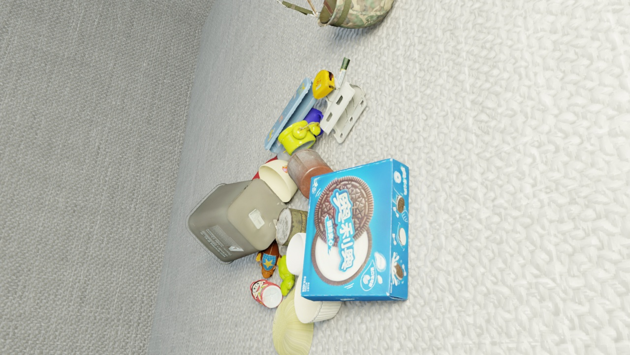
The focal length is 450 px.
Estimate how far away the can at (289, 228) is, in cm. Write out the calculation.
Edges: (286, 208), (286, 246)
Real size ≈ 9.1 cm
Size in the image = 246 - 208 = 38 px
Distance from the camera = focal length · real size / size in the image = 450 · 9.1 / 38 = 107.8 cm
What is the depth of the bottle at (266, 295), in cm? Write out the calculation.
Edges: (250, 284), (281, 301)
Real size ≈ 9.2 cm
Size in the image = √((281 - 250)² + (301 - 284)²) = 35 px
Distance from the camera = focal length · real size / size in the image = 450 · 9.2 / 35 = 118.3 cm
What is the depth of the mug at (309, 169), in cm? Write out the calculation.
Edges: (307, 148), (308, 198)
Real size ≈ 11.7 cm
Size in the image = √((308 - 307)² + (198 - 148)²) = 50 px
Distance from the camera = focal length · real size / size in the image = 450 · 11.7 / 50 = 105.3 cm
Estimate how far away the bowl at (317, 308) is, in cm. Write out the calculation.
Edges: (295, 284), (337, 312)
Real size ≈ 10.4 cm
Size in the image = √((337 - 295)² + (312 - 284)²) = 50 px
Distance from the camera = focal length · real size / size in the image = 450 · 10.4 / 50 = 93.6 cm
